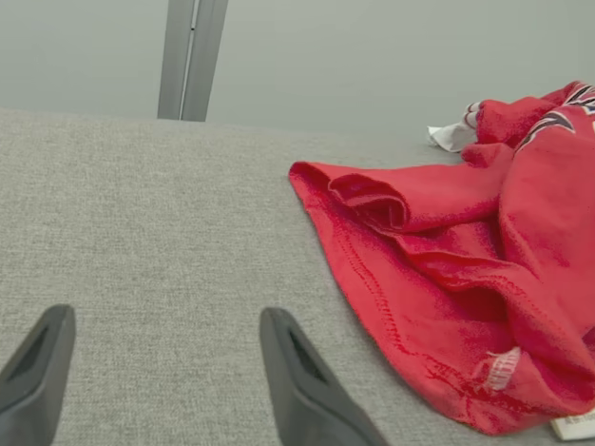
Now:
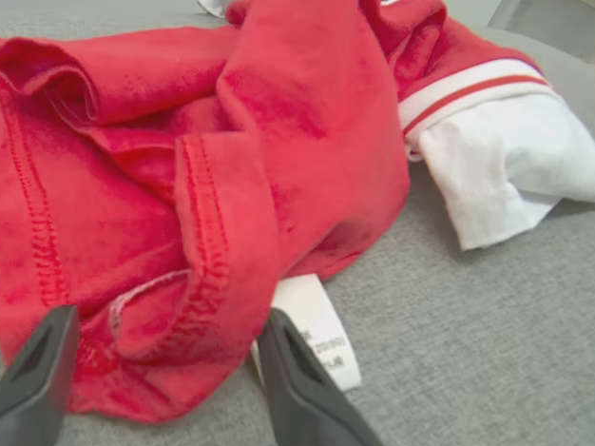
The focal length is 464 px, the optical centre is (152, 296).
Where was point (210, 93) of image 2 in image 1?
[474, 221]
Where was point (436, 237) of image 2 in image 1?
out of view
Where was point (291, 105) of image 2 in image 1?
[549, 241]
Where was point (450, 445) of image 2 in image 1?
out of view
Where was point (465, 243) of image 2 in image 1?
out of view
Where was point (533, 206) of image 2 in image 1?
out of view
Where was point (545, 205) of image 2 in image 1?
out of view
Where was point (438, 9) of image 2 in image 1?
out of view
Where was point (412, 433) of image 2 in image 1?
out of view
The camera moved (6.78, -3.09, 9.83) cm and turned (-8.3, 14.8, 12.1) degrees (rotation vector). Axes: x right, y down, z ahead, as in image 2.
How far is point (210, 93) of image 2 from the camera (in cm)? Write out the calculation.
In image 1: (474, 221)
Lens distortion: small
Corrected for the turn = (474, 221) rotated by (8.3, -14.8, -12.1) degrees = (304, 115)
Parallax in x = 304 - 210 = 94 px
Pixels from centre = 304 - 152 = 152 px
Depth = (focal length * move right - pixels from centre * move ahead) / parallax = (464 * 6.78 - 152 * 9.83) / 94 = (3145.92 - 1494.16) / 94 = 1651.76 / 94 = 17.6 cm
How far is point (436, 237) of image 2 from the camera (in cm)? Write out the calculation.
In image 1: out of view, so can't triangulate
Depth: about 16.1 cm
